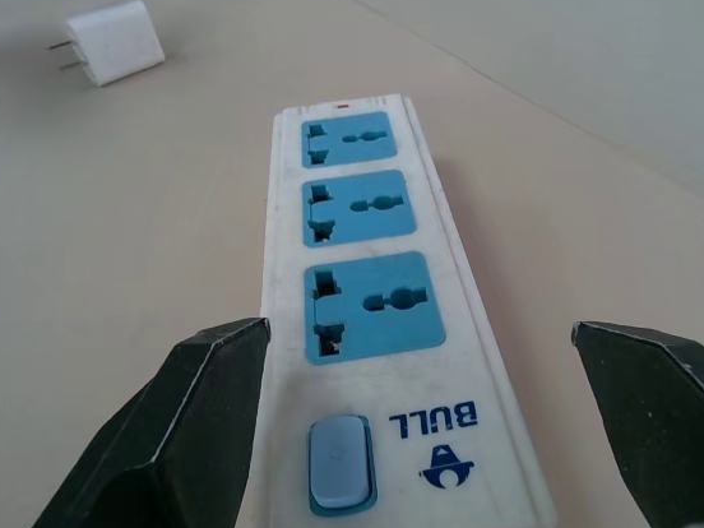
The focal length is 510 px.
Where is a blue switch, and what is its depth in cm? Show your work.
Location: (339, 462)
Edge pixels: (339, 414), (343, 514)
Apparent size = sqrt((343 - 339)^2 + (514 - 414)^2) = 100 px
Real size: about 1.9 cm
Depth = focal length * real size / apparent size = 510 * 1.9 / 100 = 9.7 cm
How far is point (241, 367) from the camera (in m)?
0.084
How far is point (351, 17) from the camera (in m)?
0.368
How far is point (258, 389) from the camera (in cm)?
9.2
